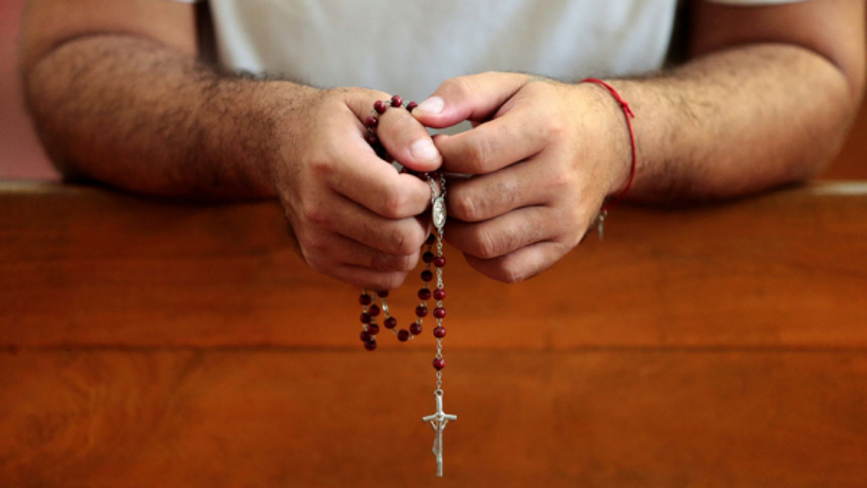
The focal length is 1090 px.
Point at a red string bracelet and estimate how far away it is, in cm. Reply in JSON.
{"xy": [630, 140], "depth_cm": 51.1}
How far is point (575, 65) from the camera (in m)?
0.677
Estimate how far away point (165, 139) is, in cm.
54.7
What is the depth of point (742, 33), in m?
0.640
